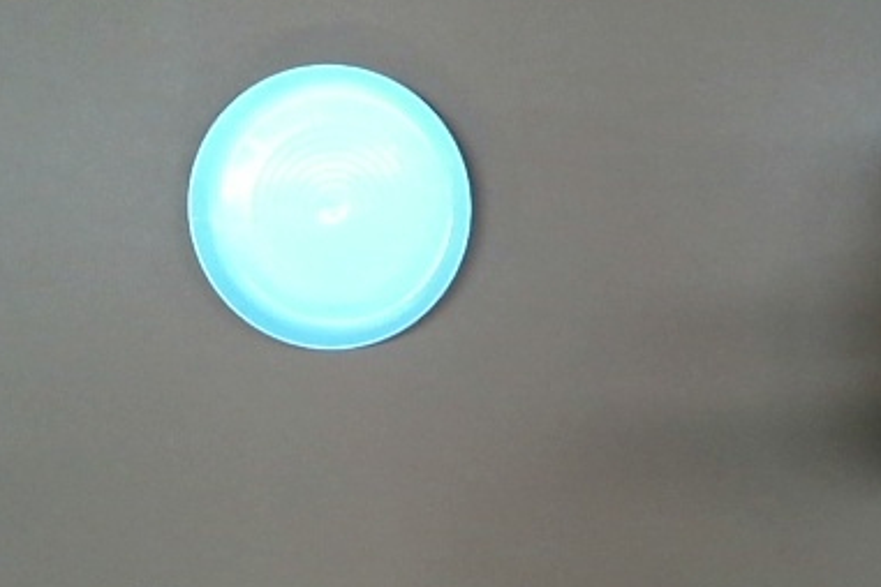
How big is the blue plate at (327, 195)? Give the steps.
True size ≈ 18.5 cm
Opposite edges: (329, 65), (329, 347)
Apparent size = 347 - 65 = 282 px
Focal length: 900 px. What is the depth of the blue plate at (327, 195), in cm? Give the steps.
Distance from the camera = focal length * true size / apparent size = 900 * 18.5 / 282 = 59.0 cm
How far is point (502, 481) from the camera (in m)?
0.62
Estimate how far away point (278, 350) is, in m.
0.61
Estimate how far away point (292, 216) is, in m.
0.60
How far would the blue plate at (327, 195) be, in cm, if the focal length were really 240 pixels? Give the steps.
Distance from the camera = focal length * true size / apparent size = 240 * 18.5 / 282 = 15.7 cm
